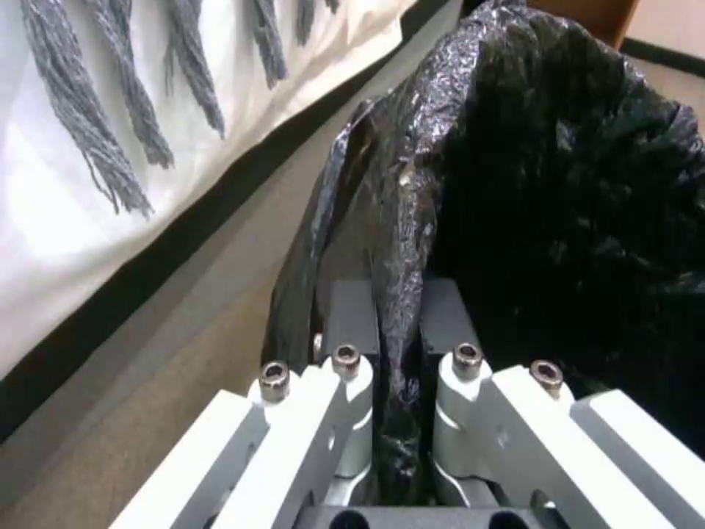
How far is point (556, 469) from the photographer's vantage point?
0.065 metres

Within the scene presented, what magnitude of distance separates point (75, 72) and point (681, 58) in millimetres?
1910

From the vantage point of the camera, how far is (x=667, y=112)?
16.6 cm

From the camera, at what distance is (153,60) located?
226 millimetres

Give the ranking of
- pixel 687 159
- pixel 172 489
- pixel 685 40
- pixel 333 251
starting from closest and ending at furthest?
pixel 172 489 < pixel 333 251 < pixel 687 159 < pixel 685 40

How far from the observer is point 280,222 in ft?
1.947

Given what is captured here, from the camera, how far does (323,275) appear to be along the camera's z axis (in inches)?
5.45

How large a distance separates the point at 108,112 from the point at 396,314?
0.212 m

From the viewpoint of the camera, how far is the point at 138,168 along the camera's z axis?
9.53 inches

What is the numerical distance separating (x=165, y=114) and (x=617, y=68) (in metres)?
0.261

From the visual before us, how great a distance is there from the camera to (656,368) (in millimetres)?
203

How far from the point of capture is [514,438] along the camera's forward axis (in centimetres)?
7.6

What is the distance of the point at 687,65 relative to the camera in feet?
4.512

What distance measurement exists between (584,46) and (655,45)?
1.754 metres

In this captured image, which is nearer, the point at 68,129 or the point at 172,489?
the point at 172,489

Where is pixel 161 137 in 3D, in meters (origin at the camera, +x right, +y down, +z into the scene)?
(-0.134, -0.069, 0.248)

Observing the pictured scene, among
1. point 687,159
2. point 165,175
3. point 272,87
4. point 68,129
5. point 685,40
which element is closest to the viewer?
point 687,159

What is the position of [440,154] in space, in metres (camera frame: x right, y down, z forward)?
(0.026, -0.026, 0.111)

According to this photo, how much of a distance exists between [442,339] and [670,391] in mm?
186

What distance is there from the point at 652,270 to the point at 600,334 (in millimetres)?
38

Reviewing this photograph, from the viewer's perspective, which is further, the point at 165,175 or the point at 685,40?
the point at 685,40

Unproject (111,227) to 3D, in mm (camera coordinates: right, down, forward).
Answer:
(-158, -20, 232)
